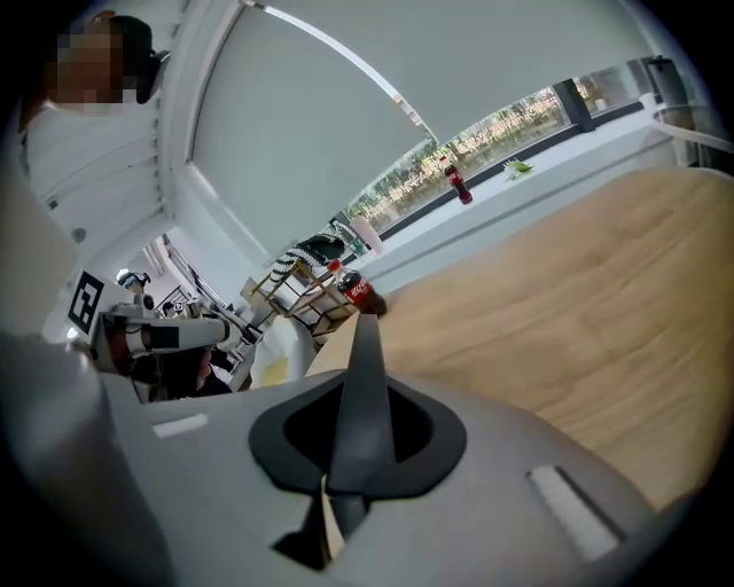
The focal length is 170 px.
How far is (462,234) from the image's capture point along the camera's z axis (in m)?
0.75

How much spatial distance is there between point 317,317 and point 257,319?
2.574 ft

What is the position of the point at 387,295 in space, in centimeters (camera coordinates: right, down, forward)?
(5.6, 2.3, 44.0)

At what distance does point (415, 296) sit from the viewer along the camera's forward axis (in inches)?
13.92

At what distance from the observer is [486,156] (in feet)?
2.38

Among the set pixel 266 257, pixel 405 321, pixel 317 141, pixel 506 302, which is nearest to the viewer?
pixel 506 302

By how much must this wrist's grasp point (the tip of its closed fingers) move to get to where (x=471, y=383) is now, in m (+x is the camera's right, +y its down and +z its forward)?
(0.122, 0.052, 0.048)

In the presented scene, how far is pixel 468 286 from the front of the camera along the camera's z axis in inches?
10.46

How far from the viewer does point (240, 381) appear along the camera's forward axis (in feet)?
5.98

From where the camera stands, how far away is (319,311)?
1.69 metres

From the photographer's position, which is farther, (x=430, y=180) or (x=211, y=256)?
(x=211, y=256)

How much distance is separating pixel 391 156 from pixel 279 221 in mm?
1079

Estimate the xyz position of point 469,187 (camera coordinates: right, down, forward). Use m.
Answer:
(0.595, -0.564, 0.818)

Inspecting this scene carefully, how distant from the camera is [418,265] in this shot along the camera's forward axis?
37.83 inches

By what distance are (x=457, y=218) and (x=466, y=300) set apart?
0.63 meters

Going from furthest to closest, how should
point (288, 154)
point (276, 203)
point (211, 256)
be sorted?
point (211, 256) → point (276, 203) → point (288, 154)

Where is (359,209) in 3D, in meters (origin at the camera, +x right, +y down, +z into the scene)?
(-0.042, -0.588, 1.251)

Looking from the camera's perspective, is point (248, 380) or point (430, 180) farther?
point (248, 380)

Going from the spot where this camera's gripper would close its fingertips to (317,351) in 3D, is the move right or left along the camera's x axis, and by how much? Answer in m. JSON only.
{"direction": "left", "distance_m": 0.396}

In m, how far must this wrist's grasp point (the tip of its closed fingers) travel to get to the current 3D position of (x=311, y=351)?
1.27

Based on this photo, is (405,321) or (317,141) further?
(317,141)

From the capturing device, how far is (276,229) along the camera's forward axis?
1.45 m

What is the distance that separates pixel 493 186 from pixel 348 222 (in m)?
1.00

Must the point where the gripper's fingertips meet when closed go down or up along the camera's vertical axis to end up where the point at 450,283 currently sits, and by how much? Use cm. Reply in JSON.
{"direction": "up", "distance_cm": 5.8}

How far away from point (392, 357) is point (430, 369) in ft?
0.25

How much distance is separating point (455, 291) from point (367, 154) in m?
0.94

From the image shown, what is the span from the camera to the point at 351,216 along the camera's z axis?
1298mm
